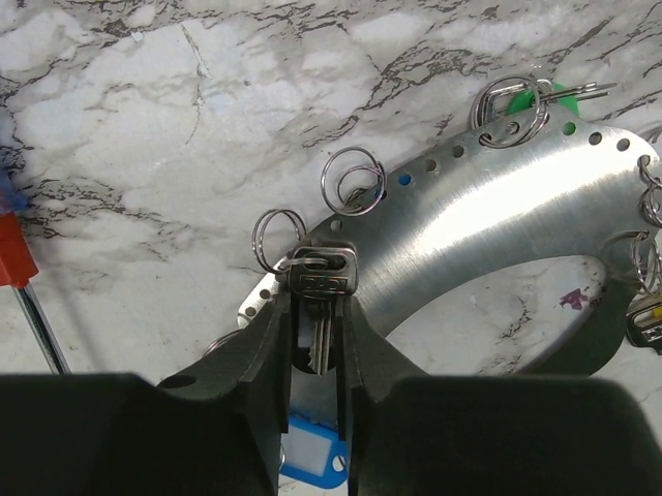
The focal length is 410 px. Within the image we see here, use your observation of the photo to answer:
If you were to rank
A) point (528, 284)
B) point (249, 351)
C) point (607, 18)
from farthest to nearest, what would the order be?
point (528, 284) > point (607, 18) > point (249, 351)

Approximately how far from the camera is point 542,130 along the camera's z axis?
0.449ft

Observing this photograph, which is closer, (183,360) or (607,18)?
(607,18)

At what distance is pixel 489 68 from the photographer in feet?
0.432

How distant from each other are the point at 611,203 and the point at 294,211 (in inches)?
4.47

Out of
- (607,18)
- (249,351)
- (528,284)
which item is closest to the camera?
(249,351)

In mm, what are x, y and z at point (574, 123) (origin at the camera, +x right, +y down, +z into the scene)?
(81, -44, 135)

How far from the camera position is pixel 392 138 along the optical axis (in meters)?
0.140

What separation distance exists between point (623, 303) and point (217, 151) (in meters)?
0.163

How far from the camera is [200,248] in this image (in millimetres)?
155

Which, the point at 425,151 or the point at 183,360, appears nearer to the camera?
the point at 425,151

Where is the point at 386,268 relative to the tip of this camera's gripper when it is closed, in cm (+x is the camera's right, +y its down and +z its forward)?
(2.6, -1.3, 0.3)

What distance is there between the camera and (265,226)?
152 millimetres

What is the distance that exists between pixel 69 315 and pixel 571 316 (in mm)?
204

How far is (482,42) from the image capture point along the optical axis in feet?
0.424

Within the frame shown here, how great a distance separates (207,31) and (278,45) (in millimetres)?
24

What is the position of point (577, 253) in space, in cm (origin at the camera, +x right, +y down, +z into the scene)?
(9.0, 0.0, 14.9)

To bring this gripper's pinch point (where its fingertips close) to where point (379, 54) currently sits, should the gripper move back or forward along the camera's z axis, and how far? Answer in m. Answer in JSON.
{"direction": "back", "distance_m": 0.018}

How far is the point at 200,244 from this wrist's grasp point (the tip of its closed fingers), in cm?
5.0

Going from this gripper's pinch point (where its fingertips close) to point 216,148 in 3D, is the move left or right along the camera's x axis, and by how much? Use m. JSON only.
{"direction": "left", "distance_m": 0.035}

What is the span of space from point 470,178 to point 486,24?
49mm

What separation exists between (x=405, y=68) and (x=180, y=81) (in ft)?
0.248

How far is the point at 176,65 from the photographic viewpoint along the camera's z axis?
0.135 m

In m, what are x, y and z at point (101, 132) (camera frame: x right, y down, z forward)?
(-0.083, -0.043, 0.142)

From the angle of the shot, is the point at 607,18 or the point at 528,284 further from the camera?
the point at 528,284

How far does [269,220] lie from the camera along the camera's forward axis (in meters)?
0.151

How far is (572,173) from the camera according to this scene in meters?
0.140
